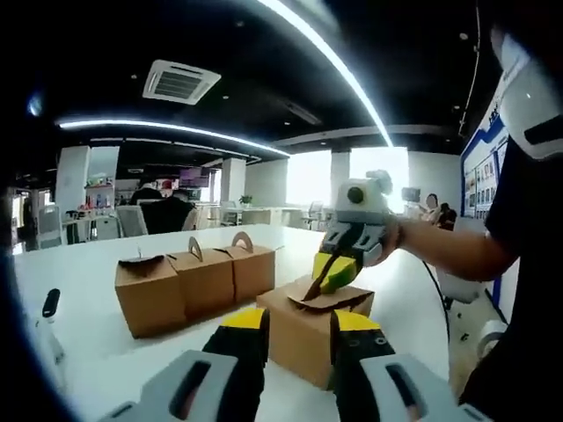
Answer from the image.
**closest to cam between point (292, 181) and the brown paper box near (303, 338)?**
the brown paper box near (303, 338)

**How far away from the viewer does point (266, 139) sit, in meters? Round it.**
4.42 m

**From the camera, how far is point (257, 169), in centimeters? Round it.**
604 cm

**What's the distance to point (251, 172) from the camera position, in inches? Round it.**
245 in

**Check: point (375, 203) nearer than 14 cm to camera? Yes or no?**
no

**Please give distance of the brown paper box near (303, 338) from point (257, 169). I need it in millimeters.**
6383 mm

